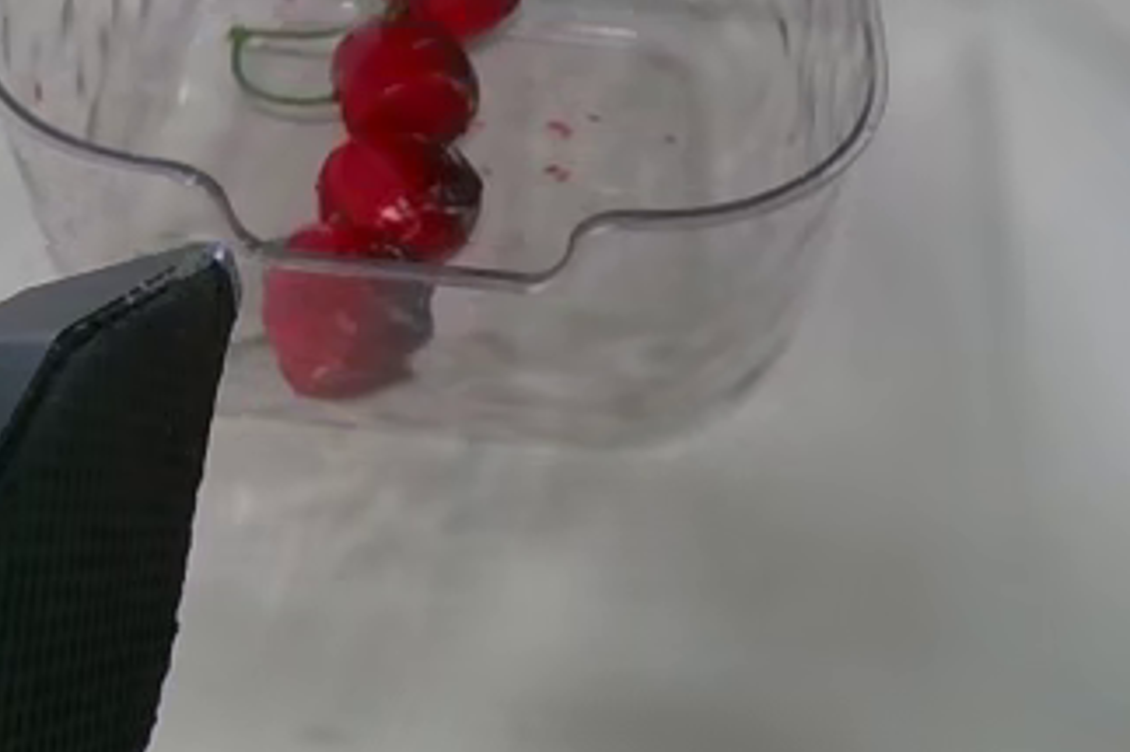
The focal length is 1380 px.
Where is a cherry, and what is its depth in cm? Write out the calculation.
Pixel: (404, 75)
Opposite edges: (334, 80), (474, 80)
Size in pixels = 474 - 334 = 140 px
Physical size ≈ 2.8 cm
Depth = focal length × physical size / size in pixels = 1380 × 2.8 / 140 = 27.6 cm
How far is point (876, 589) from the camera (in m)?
0.239
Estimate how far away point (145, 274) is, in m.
0.090
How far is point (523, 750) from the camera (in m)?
0.215
